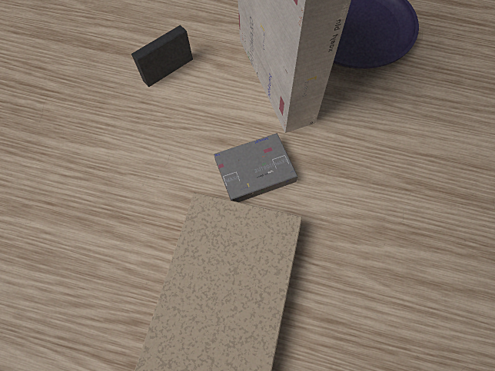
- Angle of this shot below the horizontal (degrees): 66
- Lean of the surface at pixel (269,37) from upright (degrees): 0
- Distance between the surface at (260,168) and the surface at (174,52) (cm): 16
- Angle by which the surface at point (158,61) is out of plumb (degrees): 0
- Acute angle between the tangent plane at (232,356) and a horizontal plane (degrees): 0
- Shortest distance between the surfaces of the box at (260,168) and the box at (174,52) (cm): 12
